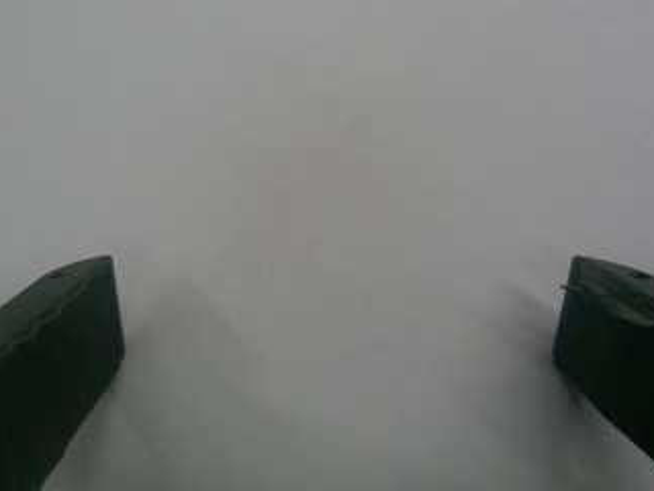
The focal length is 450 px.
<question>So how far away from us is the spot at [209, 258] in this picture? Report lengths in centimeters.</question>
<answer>10.8 cm</answer>
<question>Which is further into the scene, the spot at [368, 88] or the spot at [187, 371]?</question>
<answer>the spot at [368, 88]</answer>
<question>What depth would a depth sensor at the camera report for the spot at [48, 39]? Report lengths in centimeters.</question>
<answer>13.4 cm</answer>
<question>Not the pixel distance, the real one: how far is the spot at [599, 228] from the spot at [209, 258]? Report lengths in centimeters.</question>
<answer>9.7 cm</answer>
